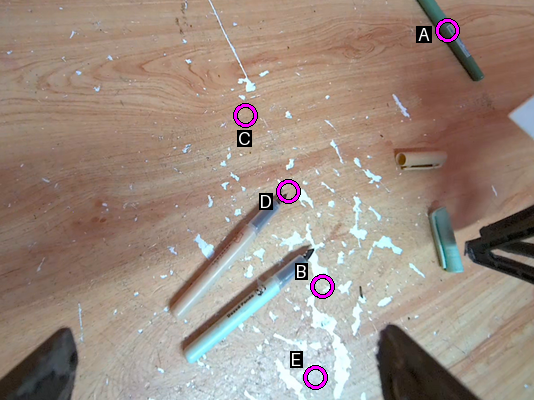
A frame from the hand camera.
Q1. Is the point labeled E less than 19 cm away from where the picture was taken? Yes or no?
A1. No.

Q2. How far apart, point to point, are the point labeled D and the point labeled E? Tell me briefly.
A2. 13.6 cm or so.

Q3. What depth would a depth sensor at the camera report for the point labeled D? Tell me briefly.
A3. 27.0 cm from the camera.

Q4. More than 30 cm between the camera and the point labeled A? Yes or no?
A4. Yes.

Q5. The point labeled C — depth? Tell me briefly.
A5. 26.4 cm or so.

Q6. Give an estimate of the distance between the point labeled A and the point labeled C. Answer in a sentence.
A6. They're about 29.6 cm apart.

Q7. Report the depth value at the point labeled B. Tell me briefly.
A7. Depth: 26.9 cm.

